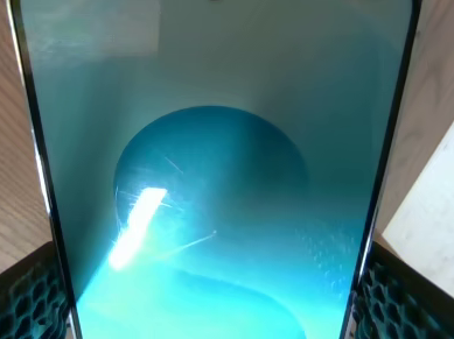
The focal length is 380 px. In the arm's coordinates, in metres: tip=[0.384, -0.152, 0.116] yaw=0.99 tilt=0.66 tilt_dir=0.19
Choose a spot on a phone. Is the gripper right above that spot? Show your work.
Phone: at (214, 62)
Going straight down, the gripper lands at: (201, 265)
Gap right in the picture: about 0.012 m
Gap up in the picture: about 0.050 m
Picture right, in the arm's axes = (cos(yaw), sin(yaw)) = (cos(0.99), sin(0.99)) = (0.549, 0.836)
Picture up, in the arm's axes = (-sin(yaw), cos(yaw)) = (-0.836, 0.549)
Move = gap right * picture right + gap up * picture up = 0.012 * (0.549, 0.836) + 0.050 * (-0.836, 0.549) = (-0.035, 0.037) m
Target = tip + move = (0.384, -0.152) + (-0.035, 0.037) = (0.349, -0.115) m
Distance to move = sqrt((-0.035)^2 + 0.037^2) = 0.051 m
Lined up (within 0.02 m)? 0.051 >= 0.02, so no
